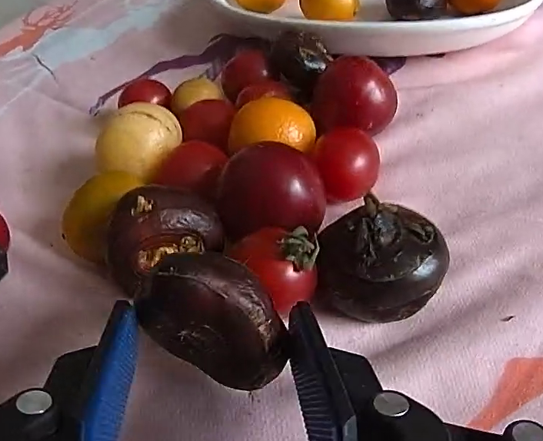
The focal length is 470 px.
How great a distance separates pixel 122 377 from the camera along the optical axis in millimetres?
100

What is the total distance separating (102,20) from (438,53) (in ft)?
0.998

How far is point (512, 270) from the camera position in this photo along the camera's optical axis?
0.152 metres

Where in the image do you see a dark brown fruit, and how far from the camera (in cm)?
[216, 317], 10.8 cm

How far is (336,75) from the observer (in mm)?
206

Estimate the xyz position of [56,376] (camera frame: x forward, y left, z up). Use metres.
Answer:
(0.087, 0.044, -0.033)

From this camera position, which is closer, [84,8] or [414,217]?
[414,217]

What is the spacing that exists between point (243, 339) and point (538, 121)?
0.638 feet

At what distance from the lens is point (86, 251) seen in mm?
164

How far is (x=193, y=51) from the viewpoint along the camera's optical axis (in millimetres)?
320

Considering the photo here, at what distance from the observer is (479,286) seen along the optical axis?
15.0 centimetres

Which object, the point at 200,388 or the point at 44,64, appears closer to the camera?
the point at 200,388

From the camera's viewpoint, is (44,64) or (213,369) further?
(44,64)

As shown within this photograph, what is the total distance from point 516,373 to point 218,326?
0.298 feet

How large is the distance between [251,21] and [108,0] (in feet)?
0.849

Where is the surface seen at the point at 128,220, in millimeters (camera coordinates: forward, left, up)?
(145, 45, 0)

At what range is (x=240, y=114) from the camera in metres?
0.196

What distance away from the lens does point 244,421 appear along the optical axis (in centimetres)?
12.6
